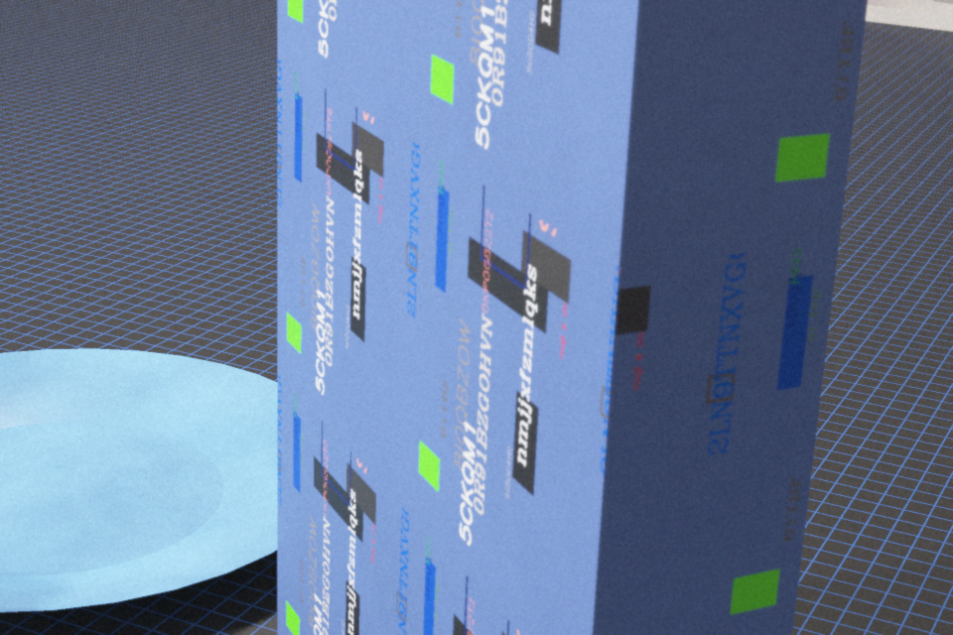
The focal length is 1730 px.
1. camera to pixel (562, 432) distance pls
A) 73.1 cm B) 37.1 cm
B
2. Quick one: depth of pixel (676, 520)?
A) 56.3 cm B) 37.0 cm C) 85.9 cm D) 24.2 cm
B
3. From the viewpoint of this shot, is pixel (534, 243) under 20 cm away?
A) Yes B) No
B
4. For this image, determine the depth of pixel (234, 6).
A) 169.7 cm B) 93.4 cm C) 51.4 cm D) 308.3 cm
A
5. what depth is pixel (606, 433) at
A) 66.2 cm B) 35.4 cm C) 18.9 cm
B
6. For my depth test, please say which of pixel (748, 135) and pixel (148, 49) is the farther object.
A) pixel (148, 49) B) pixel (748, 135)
A
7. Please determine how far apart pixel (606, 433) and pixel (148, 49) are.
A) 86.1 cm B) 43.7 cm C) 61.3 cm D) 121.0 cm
D
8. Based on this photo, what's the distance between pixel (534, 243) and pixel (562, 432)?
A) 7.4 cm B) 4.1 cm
B
